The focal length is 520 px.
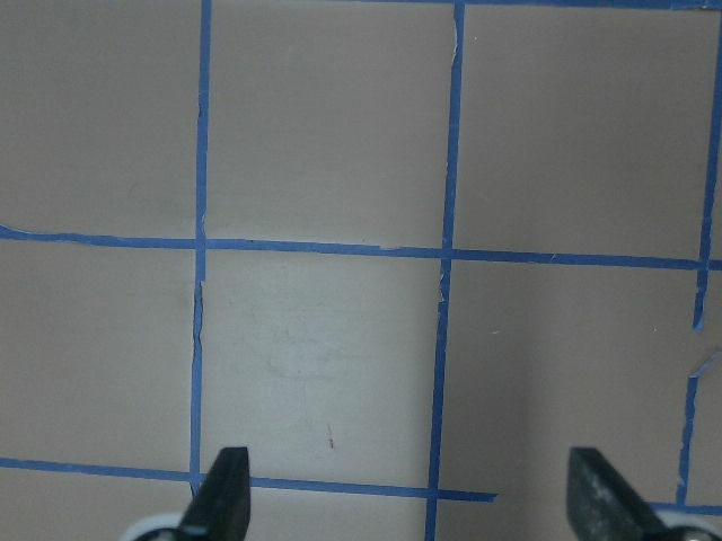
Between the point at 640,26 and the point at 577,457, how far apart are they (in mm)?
480

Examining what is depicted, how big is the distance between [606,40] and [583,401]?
342 mm

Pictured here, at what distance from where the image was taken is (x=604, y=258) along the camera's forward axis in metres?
0.496

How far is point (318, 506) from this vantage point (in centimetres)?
52.8

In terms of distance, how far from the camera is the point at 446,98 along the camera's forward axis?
1.618ft

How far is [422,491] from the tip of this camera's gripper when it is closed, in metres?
0.398

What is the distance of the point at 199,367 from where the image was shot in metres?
0.524

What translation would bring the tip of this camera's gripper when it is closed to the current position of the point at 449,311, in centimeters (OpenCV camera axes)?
(7.0, -2.0, 34.7)

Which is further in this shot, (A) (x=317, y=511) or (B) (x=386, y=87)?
(A) (x=317, y=511)

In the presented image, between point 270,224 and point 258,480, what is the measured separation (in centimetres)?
25.8

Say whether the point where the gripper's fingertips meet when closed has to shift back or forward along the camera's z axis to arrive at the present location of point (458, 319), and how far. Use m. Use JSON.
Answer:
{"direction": "forward", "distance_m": 0.347}

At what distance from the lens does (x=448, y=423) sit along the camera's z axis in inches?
20.28

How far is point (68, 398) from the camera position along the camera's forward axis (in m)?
0.532

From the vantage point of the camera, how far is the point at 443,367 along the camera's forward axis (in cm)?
51.2

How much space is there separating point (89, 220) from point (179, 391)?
19.3 centimetres

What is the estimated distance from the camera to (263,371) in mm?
521

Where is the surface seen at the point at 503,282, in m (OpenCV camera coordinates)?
(0.134, 0.009, 0.503)

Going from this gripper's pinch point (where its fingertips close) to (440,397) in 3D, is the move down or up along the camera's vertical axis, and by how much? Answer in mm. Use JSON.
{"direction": "down", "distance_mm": 65}

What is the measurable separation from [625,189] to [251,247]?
361 mm

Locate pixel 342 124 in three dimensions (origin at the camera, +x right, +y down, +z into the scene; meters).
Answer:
(-0.021, -0.142, 0.500)

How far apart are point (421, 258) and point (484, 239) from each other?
6.3 cm

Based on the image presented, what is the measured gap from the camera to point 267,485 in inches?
20.82

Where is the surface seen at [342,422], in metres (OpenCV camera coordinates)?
(-0.022, 0.149, 0.520)
